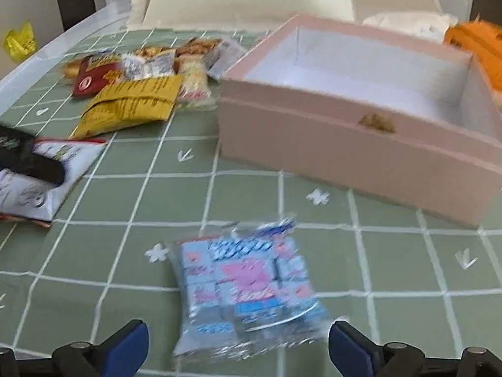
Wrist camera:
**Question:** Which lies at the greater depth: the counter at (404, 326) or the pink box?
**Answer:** pink box

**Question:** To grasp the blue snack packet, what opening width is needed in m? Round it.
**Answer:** 0.07

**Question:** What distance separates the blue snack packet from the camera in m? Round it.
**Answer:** 0.19

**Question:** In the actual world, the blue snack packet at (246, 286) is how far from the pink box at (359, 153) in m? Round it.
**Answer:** 0.11

